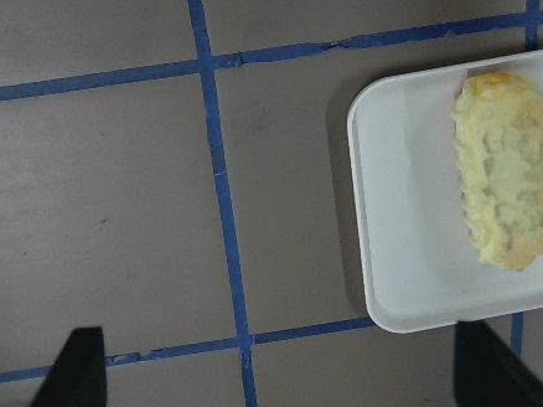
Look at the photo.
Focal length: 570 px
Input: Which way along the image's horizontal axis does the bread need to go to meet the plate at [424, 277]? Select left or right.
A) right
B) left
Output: B
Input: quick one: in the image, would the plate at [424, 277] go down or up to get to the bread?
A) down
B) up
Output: B
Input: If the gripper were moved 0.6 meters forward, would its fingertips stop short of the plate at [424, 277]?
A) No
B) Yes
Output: A
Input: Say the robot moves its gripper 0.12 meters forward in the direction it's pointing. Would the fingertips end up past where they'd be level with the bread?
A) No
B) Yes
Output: A
